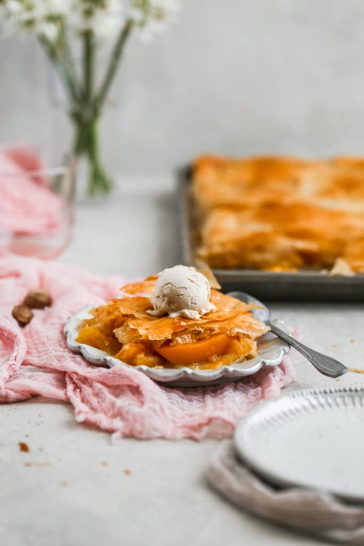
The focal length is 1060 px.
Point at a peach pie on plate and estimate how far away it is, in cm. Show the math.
Pixel: (176, 331)
Opposite edges: (68, 321), (284, 342)
Size in the image = √((284 − 68)² + (342 − 321)²) = 217 px
True size ≈ 18.1 cm
Distance from the camera = focal length × true size ÷ size in the image = 1060 × 18.1 ÷ 217 = 88.4 cm
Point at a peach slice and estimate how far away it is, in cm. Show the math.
Pixel: (194, 350)
Opposite edges: (156, 352), (228, 344)
Size in the image = √((228 − 156)² + (352 − 344)²) = 72 px
True size ≈ 5.9 cm
Distance from the camera = focal length × true size ÷ size in the image = 1060 × 5.9 ÷ 72 = 86.9 cm
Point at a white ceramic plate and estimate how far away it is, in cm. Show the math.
Pixel: (185, 374)
Opposite edges: (69, 347), (277, 364)
Size in the image = √((277 − 69)² + (364 − 347)²) = 209 px
True size ≈ 16.9 cm
Distance from the camera = focal length × true size ÷ size in the image = 1060 × 16.9 ÷ 209 = 85.7 cm
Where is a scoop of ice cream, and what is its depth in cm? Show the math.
Pixel: (181, 293)
Opposite edges: (153, 292), (210, 294)
Size in the image = √((210 − 153)² + (294 − 292)²) = 57 px
True size ≈ 4.9 cm
Distance from the camera = focal length × true size ÷ size in the image = 1060 × 4.9 ÷ 57 = 91.1 cm
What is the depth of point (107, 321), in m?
0.900
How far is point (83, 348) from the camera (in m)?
0.884
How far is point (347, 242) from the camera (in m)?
1.153
